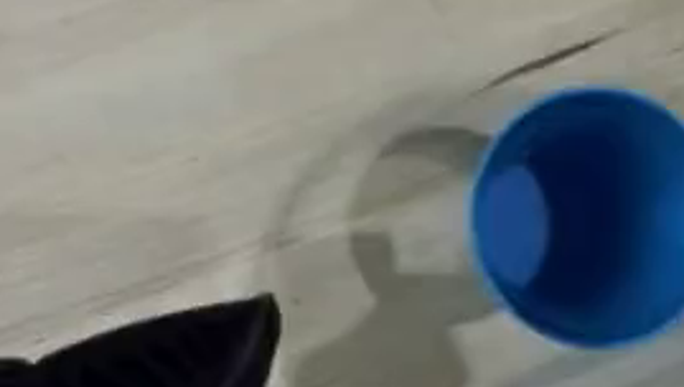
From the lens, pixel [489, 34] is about 36.6 centimetres away.
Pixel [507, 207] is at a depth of 35.7 centimetres.
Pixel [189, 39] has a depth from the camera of 36.9 centimetres.
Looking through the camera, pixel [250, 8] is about 37.0 centimetres away.
